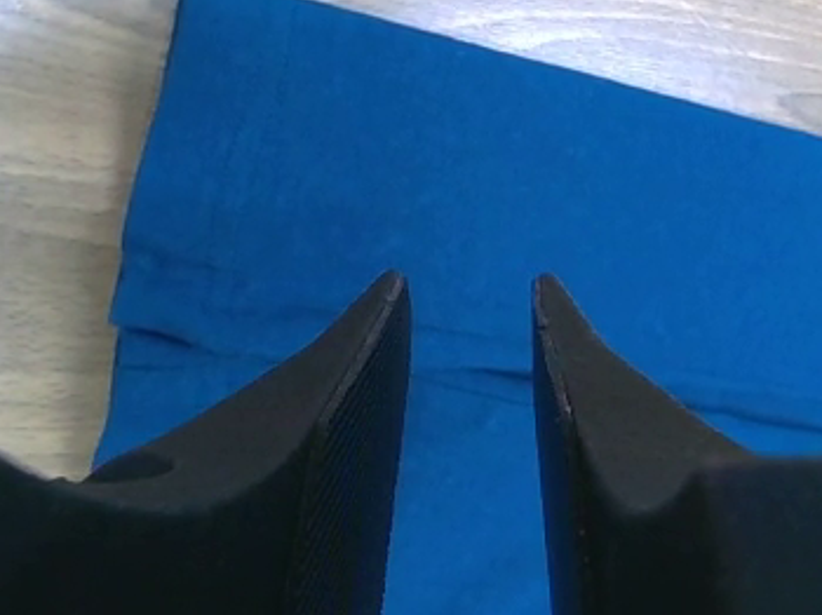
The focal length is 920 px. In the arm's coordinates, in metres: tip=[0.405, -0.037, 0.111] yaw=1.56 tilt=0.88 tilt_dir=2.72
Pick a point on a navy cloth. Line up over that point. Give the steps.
Navy cloth: pixel (813, 287)
Spot straight below the gripper: (320, 221)
Error right in the image: about 0.163 m
Error up in the image: about -0.032 m
Image right, in the arm's axes = (cos(yaw), sin(yaw)) = (cos(1.56), sin(1.56)) = (0.011, 1.000)
Image up, in the arm's axes = (-sin(yaw), cos(yaw)) = (-1.000, 0.011)
Move = error right * image right + error up * image up = 0.163 * (0.011, 1.000) + (-0.032) * (-1.000, 0.011) = (0.034, 0.163) m
Target = tip + move = (0.405, -0.037) + (0.034, 0.163) = (0.439, 0.126) m
Length of the move = sqrt(0.034^2 + 0.163^2) = 0.167 m
Lined up before the move (within 0.02 m)? 0.167 >= 0.02, so no
